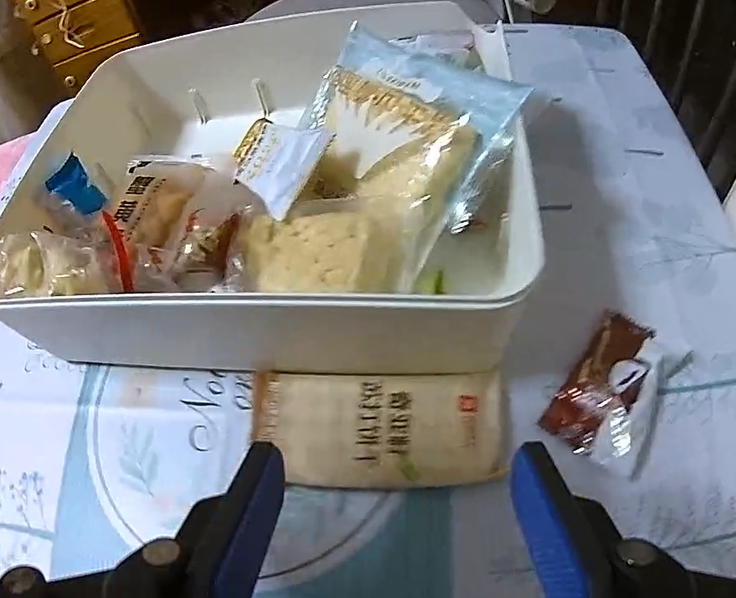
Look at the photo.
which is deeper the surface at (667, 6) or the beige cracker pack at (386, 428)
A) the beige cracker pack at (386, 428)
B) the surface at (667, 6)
B
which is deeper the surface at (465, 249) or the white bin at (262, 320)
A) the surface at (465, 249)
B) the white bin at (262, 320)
A
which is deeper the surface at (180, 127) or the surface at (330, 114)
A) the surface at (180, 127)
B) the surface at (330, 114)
A
